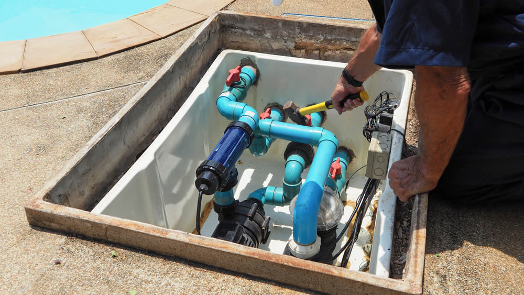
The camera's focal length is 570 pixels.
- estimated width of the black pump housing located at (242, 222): 0.16 meters.
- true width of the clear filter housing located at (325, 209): 0.17 meters.
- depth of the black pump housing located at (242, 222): 1.79 meters.
